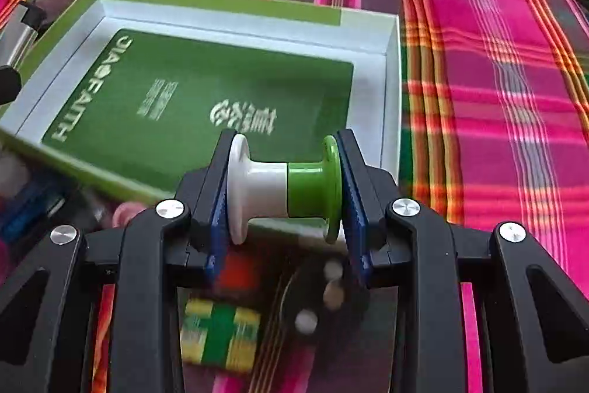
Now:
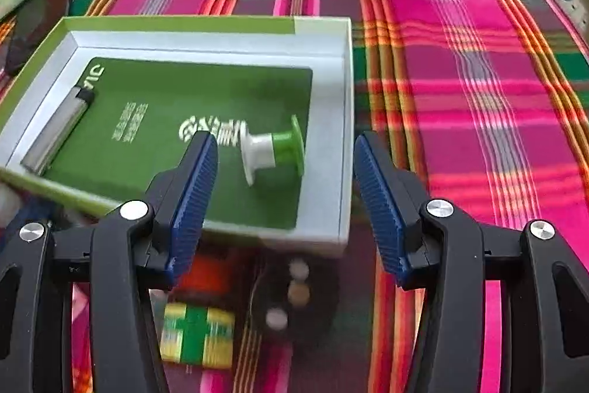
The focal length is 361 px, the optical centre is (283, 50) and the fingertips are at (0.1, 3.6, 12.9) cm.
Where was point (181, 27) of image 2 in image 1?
[218, 6]
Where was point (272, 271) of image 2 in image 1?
[304, 271]
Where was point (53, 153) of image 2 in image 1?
[71, 126]
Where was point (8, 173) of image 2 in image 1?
[19, 141]
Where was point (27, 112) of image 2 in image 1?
[44, 80]
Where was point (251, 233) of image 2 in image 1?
[291, 233]
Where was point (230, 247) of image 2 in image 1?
[262, 244]
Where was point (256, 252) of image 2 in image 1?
[288, 251]
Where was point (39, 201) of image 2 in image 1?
[51, 175]
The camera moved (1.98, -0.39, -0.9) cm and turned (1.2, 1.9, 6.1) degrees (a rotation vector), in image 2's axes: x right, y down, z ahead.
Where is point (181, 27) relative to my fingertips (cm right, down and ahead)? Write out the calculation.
Same point in image 1: (218, 6)
Lens distortion: too large to triangulate
Depth ~ 25.8 cm
Right of the camera ~ -7.5 cm
Down from the camera ~ -1.6 cm
Offset = (right, down, depth) - fingertips = (-7.5, -1.6, 25.8) - (0.1, 3.6, 12.9) = (-7.6, -5.2, 12.9) cm
Is that point where the fingertips would close? no
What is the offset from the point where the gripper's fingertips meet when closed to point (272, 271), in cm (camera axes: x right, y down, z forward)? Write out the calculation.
Same point in image 1: (304, 271)
Lens distortion: too large to triangulate
Depth ~ 13.9 cm
Right of the camera ~ -0.5 cm
Down from the camera ~ 9.9 cm
Offset = (right, down, depth) - fingertips = (-0.5, 9.9, 13.9) - (0.1, 3.6, 12.9) = (-0.6, 6.3, 1.0) cm
Is that point where the fingertips would close? no
